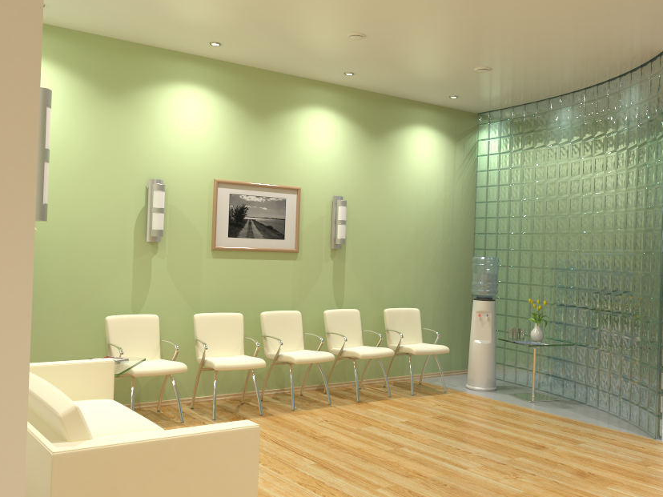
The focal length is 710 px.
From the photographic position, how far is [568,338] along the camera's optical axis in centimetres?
763

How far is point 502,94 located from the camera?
26.1 ft

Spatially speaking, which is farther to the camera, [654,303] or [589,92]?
[589,92]

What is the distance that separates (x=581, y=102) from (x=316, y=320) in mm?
3707

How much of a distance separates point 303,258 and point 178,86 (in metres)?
2.16

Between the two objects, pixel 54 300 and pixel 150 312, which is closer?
pixel 54 300

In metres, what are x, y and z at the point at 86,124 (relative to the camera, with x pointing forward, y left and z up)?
(6.31, 2.15, 1.09)

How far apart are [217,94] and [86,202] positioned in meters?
1.67

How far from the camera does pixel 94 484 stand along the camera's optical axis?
108 inches

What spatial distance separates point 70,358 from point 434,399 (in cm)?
365

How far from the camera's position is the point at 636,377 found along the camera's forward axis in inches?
254

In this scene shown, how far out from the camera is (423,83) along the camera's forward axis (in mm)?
7607

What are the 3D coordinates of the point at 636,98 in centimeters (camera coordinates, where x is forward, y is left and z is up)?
(661, -289, 143)

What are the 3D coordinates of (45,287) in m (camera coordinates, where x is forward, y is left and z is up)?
(6.14, 2.43, -0.33)

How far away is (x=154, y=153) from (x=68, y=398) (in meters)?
4.08

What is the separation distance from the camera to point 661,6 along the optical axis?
4.98 meters

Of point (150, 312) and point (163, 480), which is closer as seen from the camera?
point (163, 480)

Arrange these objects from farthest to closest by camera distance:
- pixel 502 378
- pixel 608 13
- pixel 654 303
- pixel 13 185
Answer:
pixel 502 378 > pixel 654 303 > pixel 608 13 > pixel 13 185

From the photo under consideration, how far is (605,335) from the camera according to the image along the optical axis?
23.1 ft

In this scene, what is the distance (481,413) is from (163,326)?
10.3ft

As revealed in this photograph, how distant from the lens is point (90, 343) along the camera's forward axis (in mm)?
6363

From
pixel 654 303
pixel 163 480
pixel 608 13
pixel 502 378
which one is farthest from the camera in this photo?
pixel 502 378

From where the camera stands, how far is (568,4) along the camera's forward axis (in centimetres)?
504
